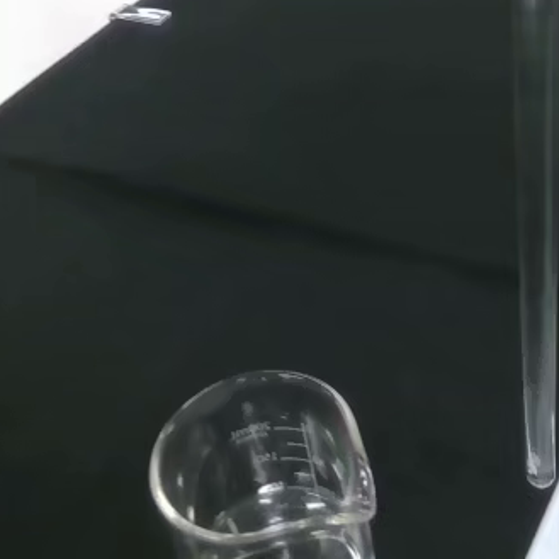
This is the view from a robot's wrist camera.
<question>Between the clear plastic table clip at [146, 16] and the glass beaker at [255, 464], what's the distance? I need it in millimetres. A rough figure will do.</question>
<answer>around 491 mm</answer>
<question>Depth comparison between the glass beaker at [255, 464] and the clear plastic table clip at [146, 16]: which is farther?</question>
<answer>the clear plastic table clip</answer>
